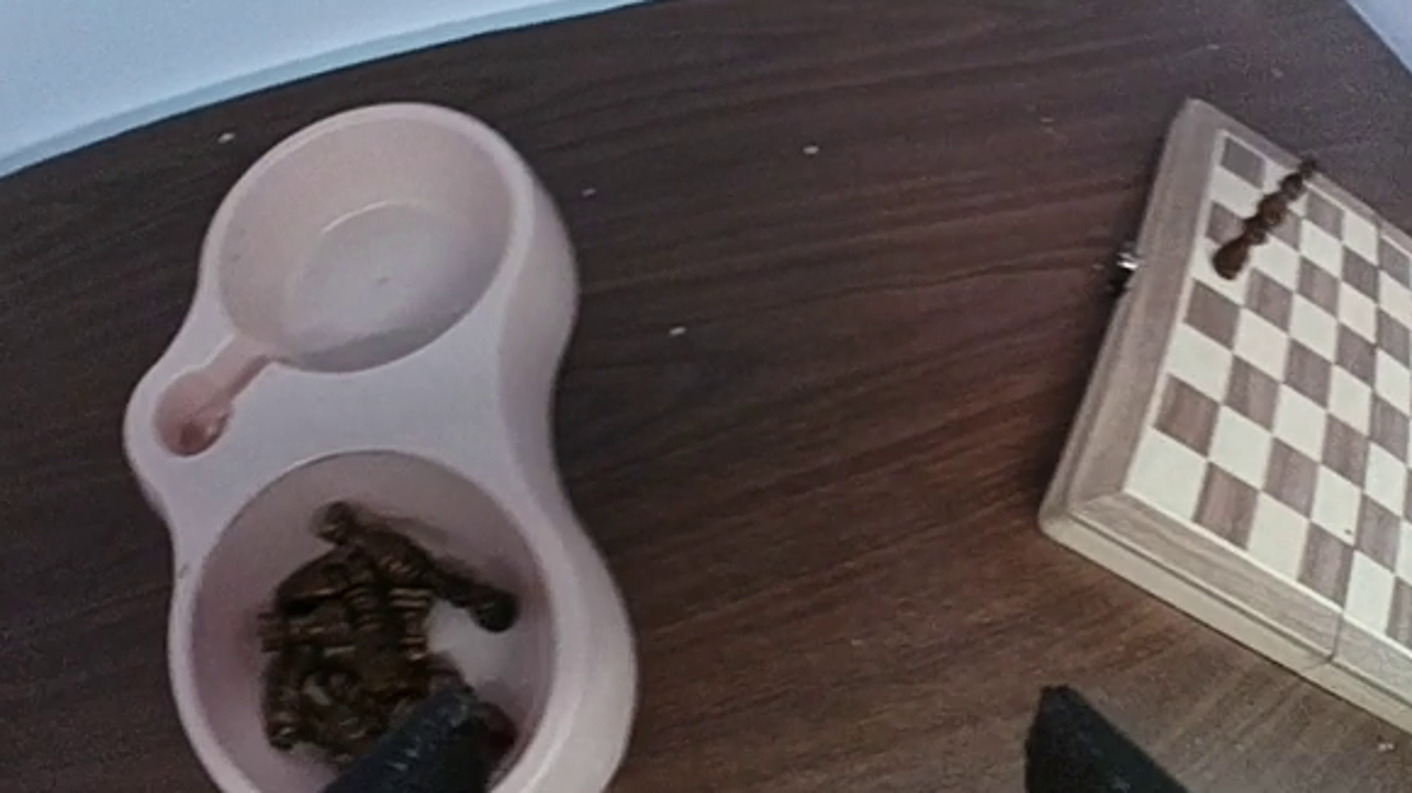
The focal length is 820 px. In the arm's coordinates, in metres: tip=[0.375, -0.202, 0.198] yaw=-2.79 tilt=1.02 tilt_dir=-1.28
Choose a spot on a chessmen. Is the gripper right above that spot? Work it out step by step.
Chessmen: pixel (1272, 212)
Where the gripper would land: (702, 775)
Offset right in the image ≈ 0.248 m
Offset up in the image ≈ 0.212 m
Image right, in the arm's axes = (cos(yaw), sin(yaw)) = (cos(-2.79), sin(-2.79)) = (-0.939, -0.344)
Image up, in the arm's axes = (-sin(yaw), cos(yaw)) = (0.344, -0.939)
Move = offset right · image right + offset up · image up = 0.248 · (-0.939, -0.344) + 0.212 · (0.344, -0.939) = (-0.160, -0.284) m
Goal = tip + move = (0.375, -0.202) + (-0.160, -0.284) = (0.215, -0.486) m
Length of the move = √((-0.160)² + (-0.284)²) = 0.326 m
Lined up (within 0.02 m)? 0.326 ≥ 0.02, so no
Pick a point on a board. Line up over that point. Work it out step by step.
Board: pixel (1267, 451)
Where the gripper would land: (702, 775)
Offset right in the image ≈ 0.239 m
Offset up in the image ≈ 0.116 m
Image right, in the arm's axes = (cos(yaw), sin(yaw)) = (cos(-2.79), sin(-2.79)) = (-0.939, -0.344)
Image up, in the arm's axes = (-sin(yaw), cos(yaw)) = (0.344, -0.939)
Move = offset right · image right + offset up · image up = 0.239 · (-0.939, -0.344) + 0.116 · (0.344, -0.939) = (-0.185, -0.191) m
Goal = tip + move = (0.375, -0.202) + (-0.185, -0.191) = (0.190, -0.393) m
Length of the move = √((-0.185)² + (-0.191)²) = 0.266 m
Lined up already (within 0.02 m)? 0.266 ≥ 0.02, so no
